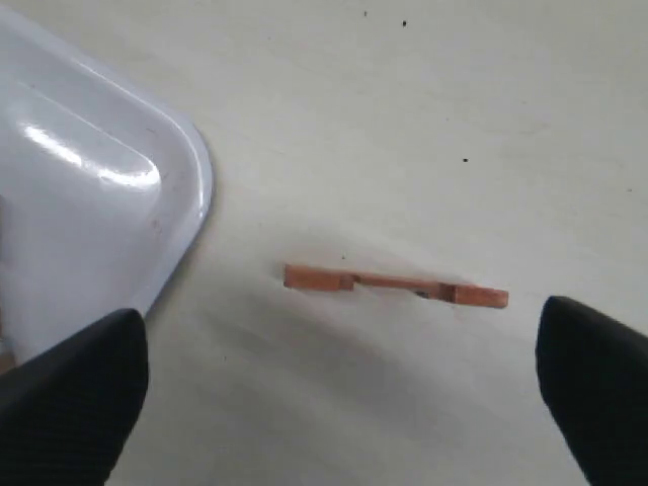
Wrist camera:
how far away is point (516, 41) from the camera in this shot 20.4 cm
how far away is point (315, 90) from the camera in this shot 19.4 cm
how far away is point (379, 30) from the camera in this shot 19.9 cm
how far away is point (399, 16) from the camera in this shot 20.0 cm
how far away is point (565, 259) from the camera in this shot 19.7 cm
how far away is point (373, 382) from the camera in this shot 18.6 cm
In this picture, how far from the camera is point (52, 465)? 8.4 cm
